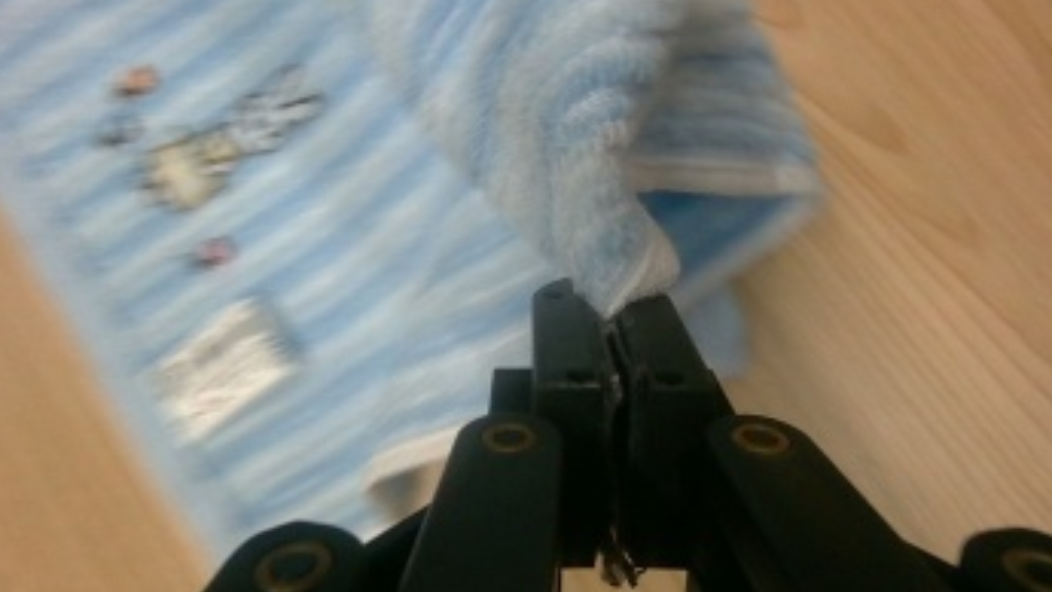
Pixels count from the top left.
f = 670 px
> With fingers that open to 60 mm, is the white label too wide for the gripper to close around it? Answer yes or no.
no
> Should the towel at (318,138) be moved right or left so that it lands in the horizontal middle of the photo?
right
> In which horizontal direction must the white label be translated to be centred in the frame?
right
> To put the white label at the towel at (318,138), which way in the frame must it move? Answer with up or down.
up
